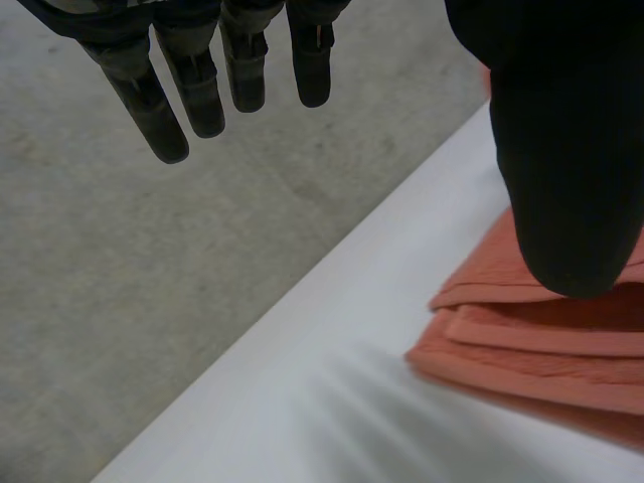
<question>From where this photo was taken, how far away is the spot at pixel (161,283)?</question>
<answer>about 60.5 centimeters</answer>
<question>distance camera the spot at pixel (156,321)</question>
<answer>about 60.6 centimeters</answer>
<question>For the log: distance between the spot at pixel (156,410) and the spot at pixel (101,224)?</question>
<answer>about 29.8 centimeters</answer>
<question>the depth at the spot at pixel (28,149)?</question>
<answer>about 53.0 centimeters</answer>
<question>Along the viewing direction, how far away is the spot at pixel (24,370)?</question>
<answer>about 54.8 centimeters</answer>
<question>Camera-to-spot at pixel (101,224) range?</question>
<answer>about 56.8 centimeters</answer>
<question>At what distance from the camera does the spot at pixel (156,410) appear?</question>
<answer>about 61.5 centimeters</answer>
